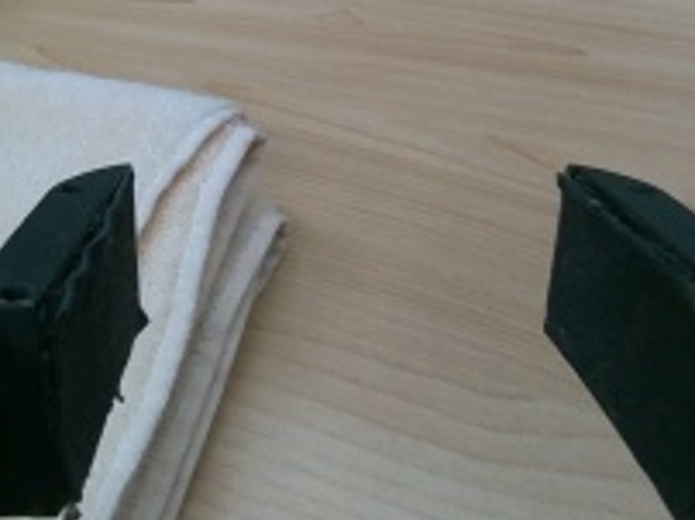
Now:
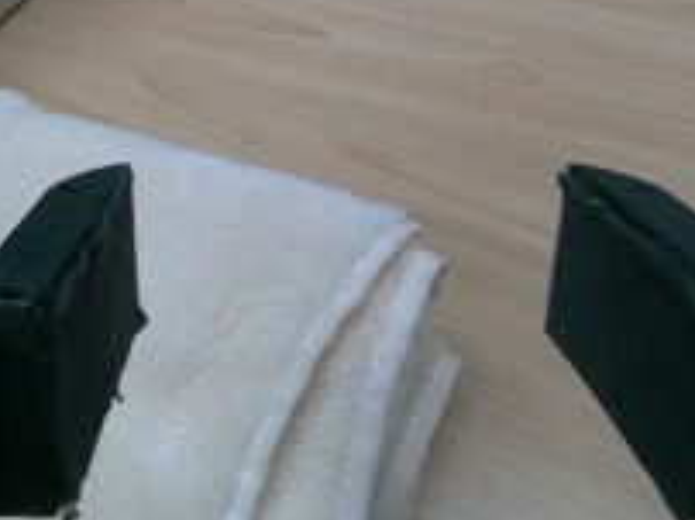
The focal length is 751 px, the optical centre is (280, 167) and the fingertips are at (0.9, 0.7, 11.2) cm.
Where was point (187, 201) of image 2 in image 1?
[59, 105]
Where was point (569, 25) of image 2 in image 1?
out of view
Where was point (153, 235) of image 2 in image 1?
[32, 134]
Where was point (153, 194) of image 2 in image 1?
[31, 103]
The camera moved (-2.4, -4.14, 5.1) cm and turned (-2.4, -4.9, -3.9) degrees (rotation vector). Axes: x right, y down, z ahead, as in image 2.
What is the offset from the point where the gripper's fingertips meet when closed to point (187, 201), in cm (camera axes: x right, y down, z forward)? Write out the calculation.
Same point in image 1: (59, 105)
Lens distortion: small
With the camera's turn undone = (59, 105) rotated by (2.4, 4.9, 3.9) degrees = (132, 62)
Parallax in y = 62 − 201 = -139 px
Pixels from centre = 62 − 167 = -105 px
Depth = (focal length × move down − pixels from centre × move ahead) / parallax = (751 × (-4.14) − (-105) × 5.1) / (-139) = (-3109.14 − (-535.5)) / (-139) = -2573.64 / (-139) = 18.5 cm
Right of the camera = (x − centre x) × depth / focal length = (187 − 280) × 18.5 / 751 = -2.3 cm
Down from the camera = (y − centre y) × depth / focal length = (201 − 167) × 18.5 / 751 = 0.8 cm
Offset = (right, down, depth) − fingertips = (-2.3, 0.8, 18.5) − (0.9, 0.7, 11.2) = (-3.2, 0.1, 7.3) cm
Between the fingers? no
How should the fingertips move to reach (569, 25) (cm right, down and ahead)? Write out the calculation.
Same point in image 1: out of view, so can't triangulate
Depth by eye ≈ 28.5 cm
Right of the camera = (x − centre x) × depth / focal length = (569 − 280) × 28.5 / 751 = 11.0 cm
Down from the camera = (y − centre y) × depth / focal length = (25 − 167) × 28.5 / 751 = -5.4 cm
Offset = (right, down, depth) − fingertips = (11.0, -5.4, 28.5) − (0.9, 0.7, 11.2) = (10.1, -6.1, 17.3) cm
Between the fingers? no
